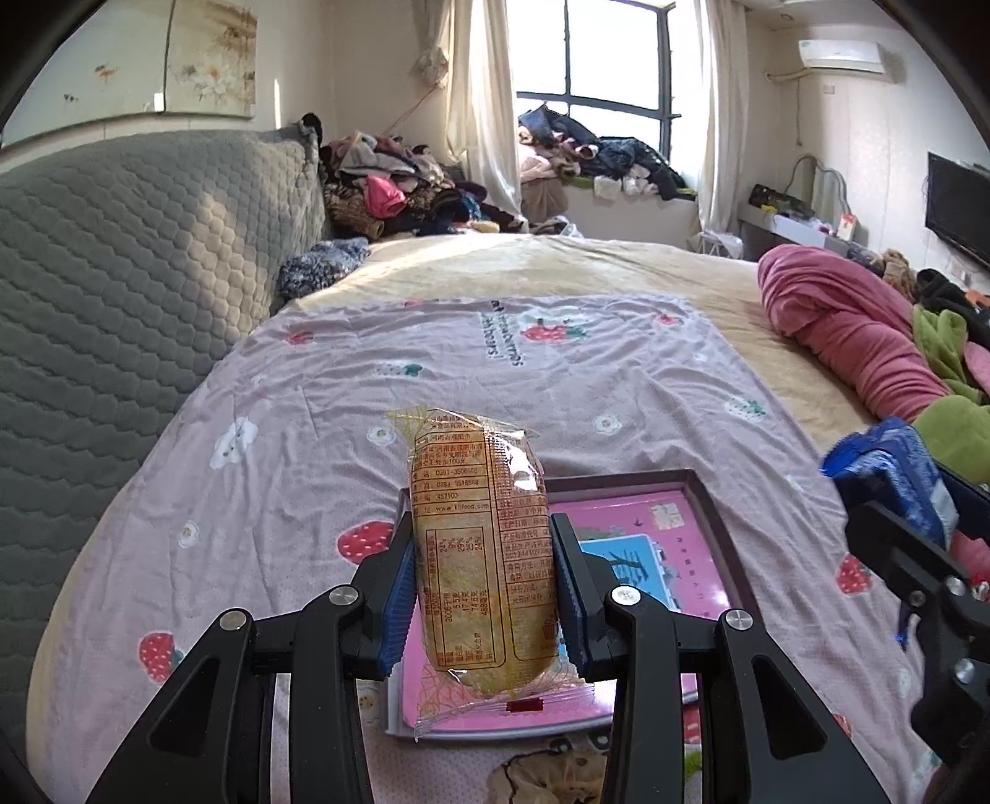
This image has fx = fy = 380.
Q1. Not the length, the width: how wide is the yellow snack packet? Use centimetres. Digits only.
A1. 3.7

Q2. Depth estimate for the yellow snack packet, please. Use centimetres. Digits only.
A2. 10.1

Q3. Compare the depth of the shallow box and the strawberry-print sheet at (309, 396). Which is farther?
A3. strawberry-print sheet

